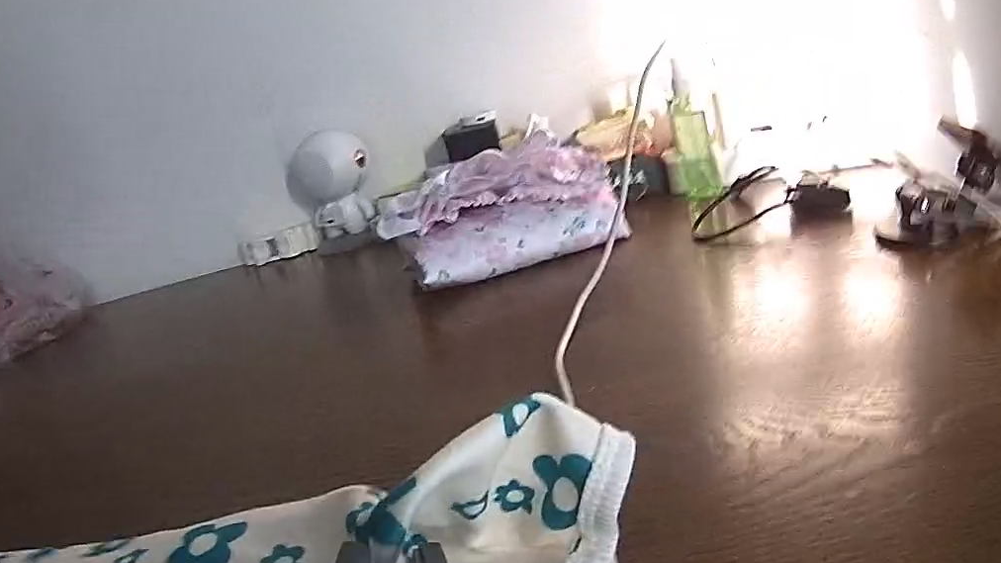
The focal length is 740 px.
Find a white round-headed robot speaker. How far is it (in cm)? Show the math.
Location: (327, 167)
Opposite edges: (324, 130), (336, 236)
Size in the image = √((336 − 324)² + (236 − 130)²) = 107 px
Physical size ≈ 11.6 cm
Distance = focal length × physical size ÷ size in the image = 740 × 11.6 ÷ 107 = 80.2 cm
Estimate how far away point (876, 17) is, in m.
0.55
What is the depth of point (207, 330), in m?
0.64
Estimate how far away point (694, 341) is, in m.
0.34
